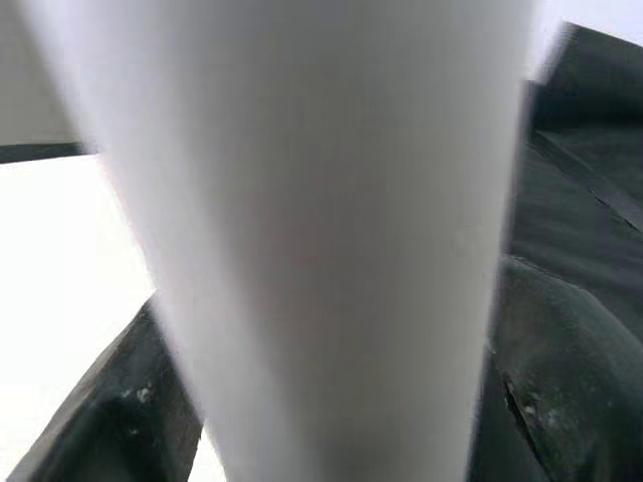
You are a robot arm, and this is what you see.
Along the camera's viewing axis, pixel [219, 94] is 2.5 in out.
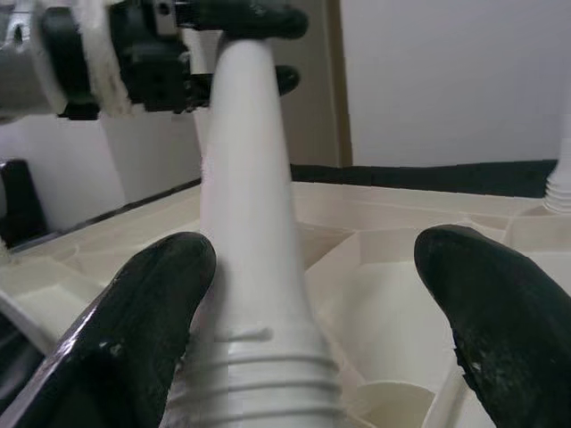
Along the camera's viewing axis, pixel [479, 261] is 2.9 in out.
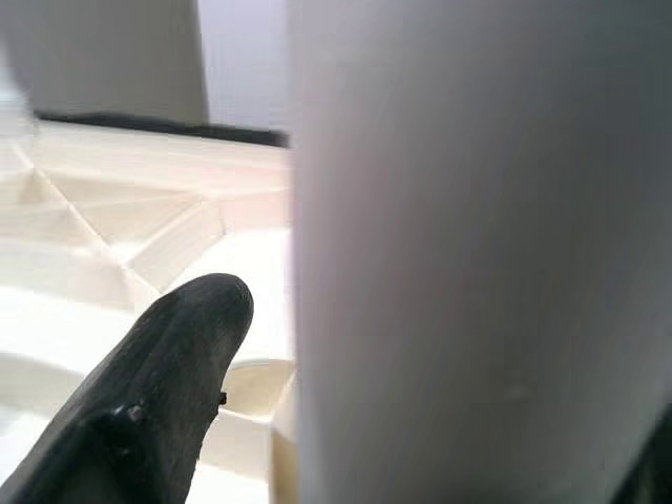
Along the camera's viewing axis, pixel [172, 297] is 3.2 in out.
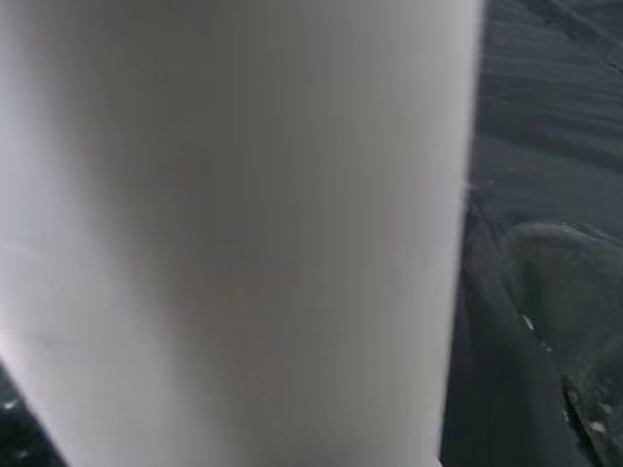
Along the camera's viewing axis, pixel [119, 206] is 3.2 in out.
